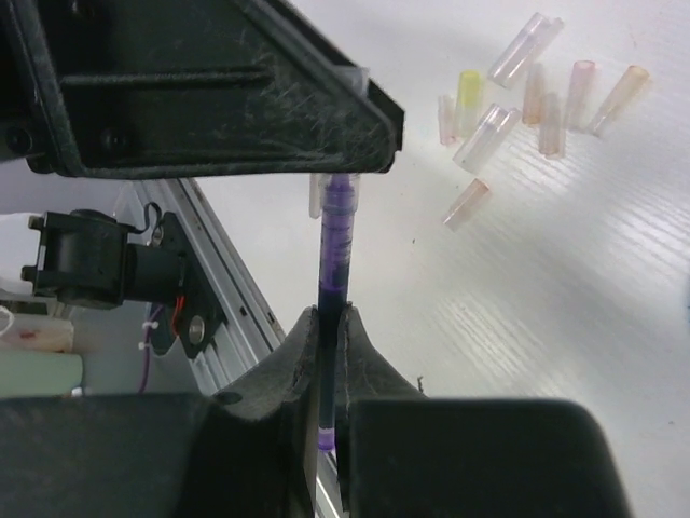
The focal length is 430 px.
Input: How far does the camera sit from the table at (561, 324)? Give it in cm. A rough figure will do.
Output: 21
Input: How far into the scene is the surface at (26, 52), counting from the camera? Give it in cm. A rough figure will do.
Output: 10
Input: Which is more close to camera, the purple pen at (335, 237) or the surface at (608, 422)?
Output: purple pen at (335, 237)
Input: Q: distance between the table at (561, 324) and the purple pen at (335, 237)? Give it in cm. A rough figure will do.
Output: 14
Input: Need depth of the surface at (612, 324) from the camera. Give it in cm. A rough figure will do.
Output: 19
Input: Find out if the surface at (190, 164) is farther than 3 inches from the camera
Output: Yep.
